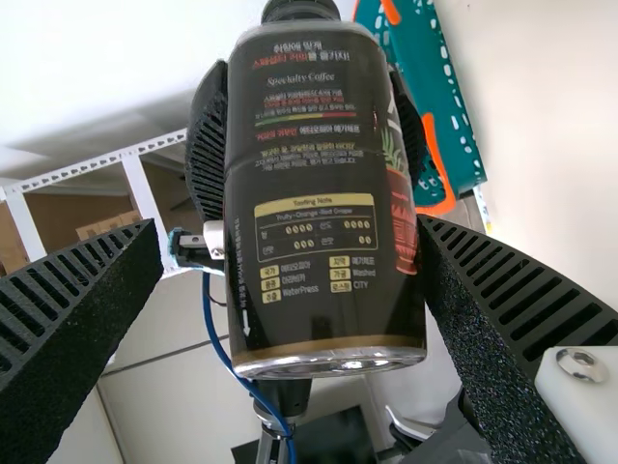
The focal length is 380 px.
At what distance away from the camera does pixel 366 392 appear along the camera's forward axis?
2646mm

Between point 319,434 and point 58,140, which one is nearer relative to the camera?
point 58,140

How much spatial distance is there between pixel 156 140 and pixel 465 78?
884 mm

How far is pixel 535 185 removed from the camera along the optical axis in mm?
415

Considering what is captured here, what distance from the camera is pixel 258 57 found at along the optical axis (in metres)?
0.099

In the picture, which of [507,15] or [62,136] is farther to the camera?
[62,136]

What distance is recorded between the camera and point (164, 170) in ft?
4.434

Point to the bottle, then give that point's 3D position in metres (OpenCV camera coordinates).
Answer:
[319, 136], at (0.002, -0.023, 0.091)

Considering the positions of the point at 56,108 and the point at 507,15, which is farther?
the point at 56,108

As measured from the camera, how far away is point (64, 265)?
8.6 centimetres

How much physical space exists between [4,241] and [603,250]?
1.417 meters

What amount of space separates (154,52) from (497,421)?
3.133 ft

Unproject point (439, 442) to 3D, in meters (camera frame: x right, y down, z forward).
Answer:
(0.148, 0.239, 0.428)

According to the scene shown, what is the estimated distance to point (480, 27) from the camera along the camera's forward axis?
41.7cm

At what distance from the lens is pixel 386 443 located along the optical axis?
2573mm

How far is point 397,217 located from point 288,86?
42 mm

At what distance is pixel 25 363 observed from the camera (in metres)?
0.063

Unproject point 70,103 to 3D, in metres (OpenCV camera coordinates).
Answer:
(-0.606, -0.325, 0.952)
